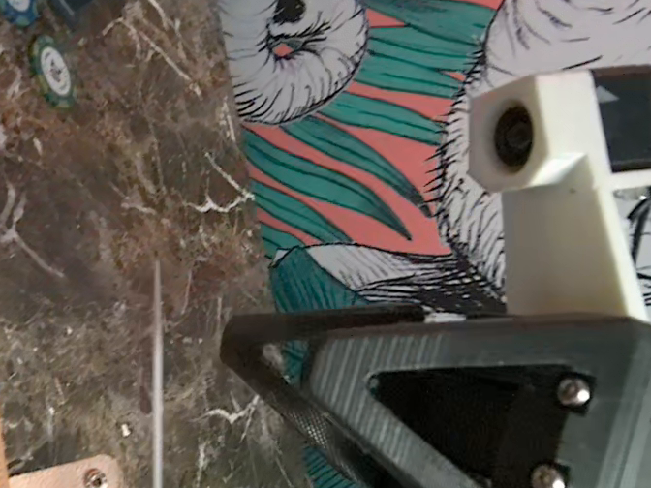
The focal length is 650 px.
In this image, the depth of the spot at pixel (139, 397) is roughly 38 cm.
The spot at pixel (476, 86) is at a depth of 73 cm.
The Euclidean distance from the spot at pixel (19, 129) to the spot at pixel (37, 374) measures 12 cm.
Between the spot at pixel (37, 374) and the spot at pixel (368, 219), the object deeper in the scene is the spot at pixel (368, 219).
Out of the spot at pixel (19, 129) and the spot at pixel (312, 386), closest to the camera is the spot at pixel (312, 386).
